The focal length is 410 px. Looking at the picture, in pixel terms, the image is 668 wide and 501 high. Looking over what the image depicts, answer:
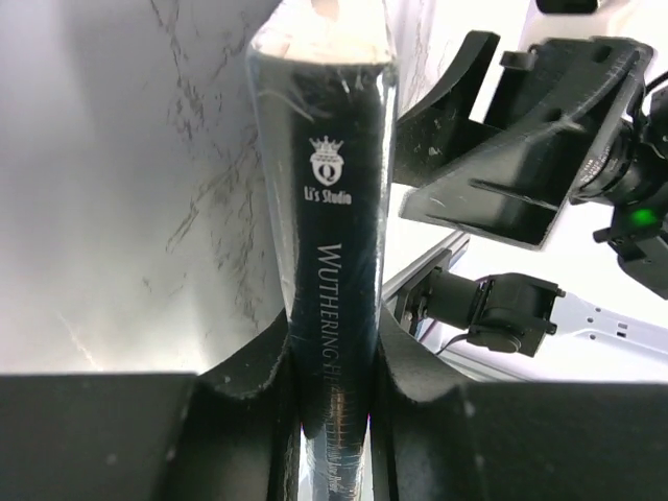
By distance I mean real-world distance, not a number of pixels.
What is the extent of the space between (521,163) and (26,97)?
18.9 centimetres

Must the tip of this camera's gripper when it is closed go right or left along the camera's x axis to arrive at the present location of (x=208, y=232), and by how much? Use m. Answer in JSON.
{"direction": "left", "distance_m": 0.049}

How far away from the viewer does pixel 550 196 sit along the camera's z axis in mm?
199

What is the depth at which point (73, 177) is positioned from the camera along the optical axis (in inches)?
4.21

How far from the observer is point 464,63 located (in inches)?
9.69

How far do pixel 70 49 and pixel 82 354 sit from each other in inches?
3.40

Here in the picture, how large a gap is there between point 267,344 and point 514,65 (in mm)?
226

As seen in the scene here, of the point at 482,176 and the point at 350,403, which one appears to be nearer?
the point at 350,403

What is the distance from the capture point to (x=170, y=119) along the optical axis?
5.05 inches

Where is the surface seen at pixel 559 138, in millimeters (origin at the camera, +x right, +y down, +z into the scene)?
(104, -54, 192)

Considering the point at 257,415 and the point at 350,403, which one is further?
the point at 350,403

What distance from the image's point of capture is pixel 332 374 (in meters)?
0.091

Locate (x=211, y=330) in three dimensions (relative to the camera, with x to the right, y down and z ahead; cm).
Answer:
(-5.6, 3.4, 17.7)

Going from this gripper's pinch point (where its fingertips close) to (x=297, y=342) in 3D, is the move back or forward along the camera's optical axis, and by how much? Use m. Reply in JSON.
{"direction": "back", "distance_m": 0.060}

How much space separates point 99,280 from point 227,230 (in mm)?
54

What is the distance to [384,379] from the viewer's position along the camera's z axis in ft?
0.274

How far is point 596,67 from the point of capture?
0.178 m

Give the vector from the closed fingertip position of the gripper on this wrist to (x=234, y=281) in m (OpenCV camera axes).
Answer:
(-0.045, -0.006, 0.032)

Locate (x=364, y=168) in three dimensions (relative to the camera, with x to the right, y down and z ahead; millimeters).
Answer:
(4, -12, 61)

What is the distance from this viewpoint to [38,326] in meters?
0.110

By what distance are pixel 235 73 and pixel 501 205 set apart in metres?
0.137

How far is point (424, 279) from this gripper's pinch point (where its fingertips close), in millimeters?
354

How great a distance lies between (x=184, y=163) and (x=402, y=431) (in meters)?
0.115

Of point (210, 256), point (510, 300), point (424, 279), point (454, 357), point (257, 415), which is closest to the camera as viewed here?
point (257, 415)

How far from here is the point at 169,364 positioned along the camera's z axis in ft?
0.526

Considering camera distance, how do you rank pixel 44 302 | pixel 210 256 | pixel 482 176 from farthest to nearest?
pixel 482 176
pixel 210 256
pixel 44 302

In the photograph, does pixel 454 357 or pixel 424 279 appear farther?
pixel 454 357
